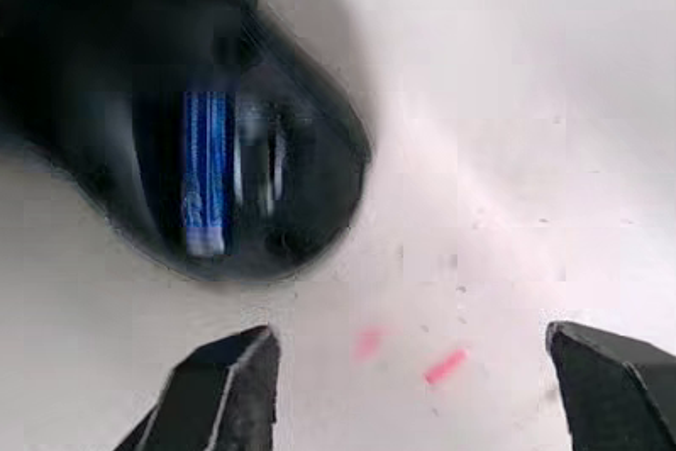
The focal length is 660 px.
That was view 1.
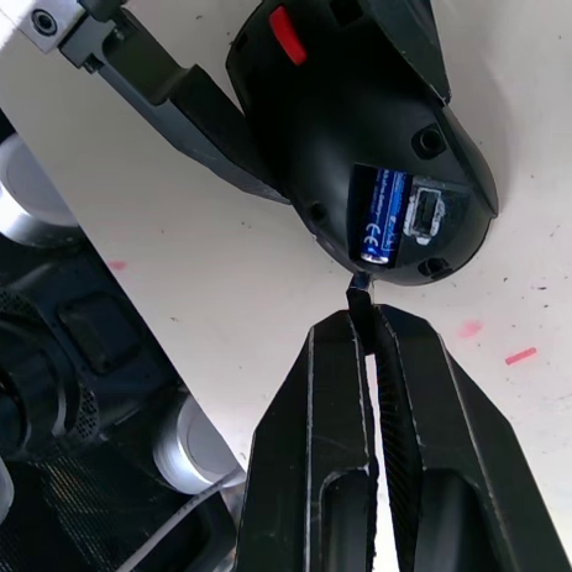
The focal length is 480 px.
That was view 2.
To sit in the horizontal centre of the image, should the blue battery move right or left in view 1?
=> Right
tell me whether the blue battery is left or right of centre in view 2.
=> Right
